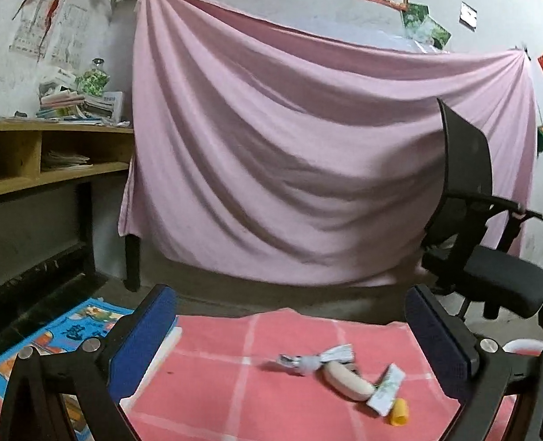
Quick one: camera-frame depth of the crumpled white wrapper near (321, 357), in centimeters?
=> 24.9
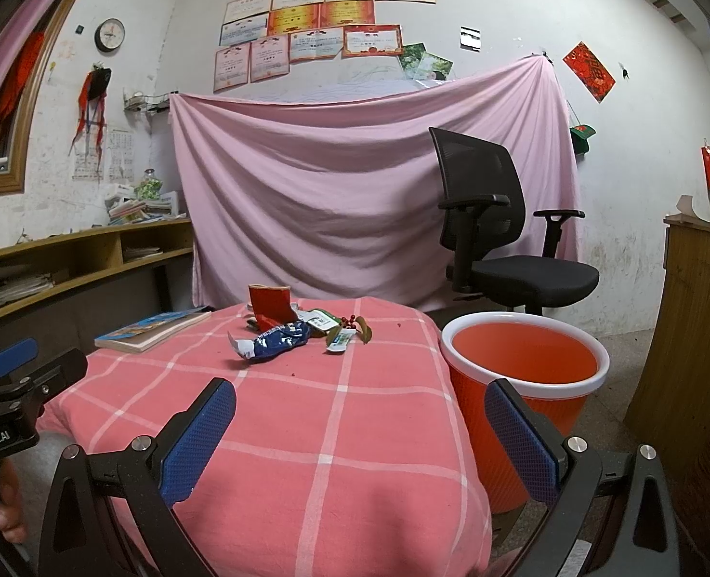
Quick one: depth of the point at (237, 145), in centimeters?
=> 112.6
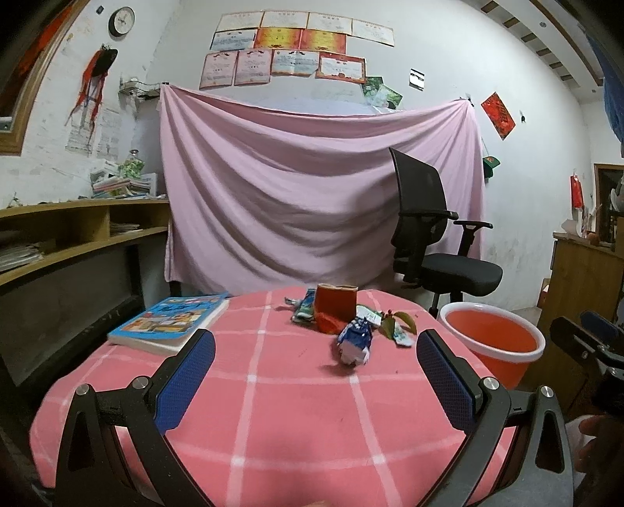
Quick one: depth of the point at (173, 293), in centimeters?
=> 116.2
